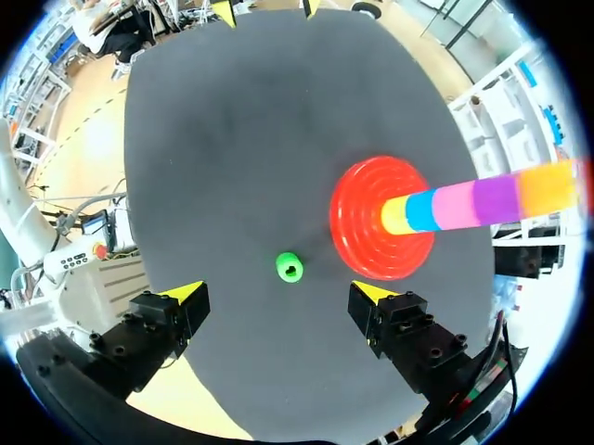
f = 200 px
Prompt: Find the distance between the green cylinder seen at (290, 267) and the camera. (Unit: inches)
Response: Its depth is about 7.6 in.

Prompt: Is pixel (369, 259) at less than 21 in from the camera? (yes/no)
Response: yes

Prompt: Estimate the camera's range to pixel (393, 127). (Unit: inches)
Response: Close to 10.2 in.

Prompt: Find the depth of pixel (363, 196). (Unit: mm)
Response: About 225 mm.

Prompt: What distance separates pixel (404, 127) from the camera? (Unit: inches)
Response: It's 10.3 in away.

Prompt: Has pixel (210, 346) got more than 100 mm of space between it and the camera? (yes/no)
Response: yes

